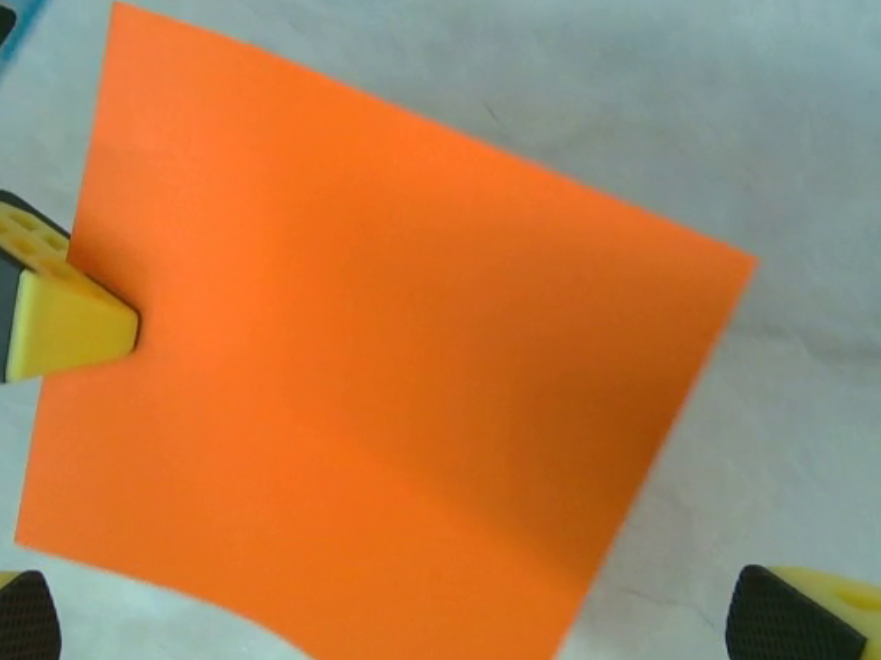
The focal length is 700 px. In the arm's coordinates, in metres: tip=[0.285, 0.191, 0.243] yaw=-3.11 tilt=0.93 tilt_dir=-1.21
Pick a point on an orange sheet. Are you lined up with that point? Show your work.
Orange sheet: pixel (378, 429)
Spot straight below the gripper: (553, 621)
Error right in the image: about -0.040 m
Error up in the image: about 0.052 m
Image right, in the arm's axes = (cos(yaw), sin(yaw)) = (cos(-3.11), sin(-3.11)) = (-1.000, -0.032)
Image up, in the arm's axes = (-sin(yaw), cos(yaw)) = (0.032, -1.000)
Move = error right * image right + error up * image up = -0.040 * (-1.000, -0.032) + 0.052 * (0.032, -1.000) = (0.042, -0.051) m
Target = tip + move = (0.285, 0.191) + (0.042, -0.051) = (0.327, 0.140) m
Length of the move = sqrt(0.042^2 + (-0.051)^2) = 0.066 m
Lined up (within 0.02 m)? 0.066 >= 0.02, so no
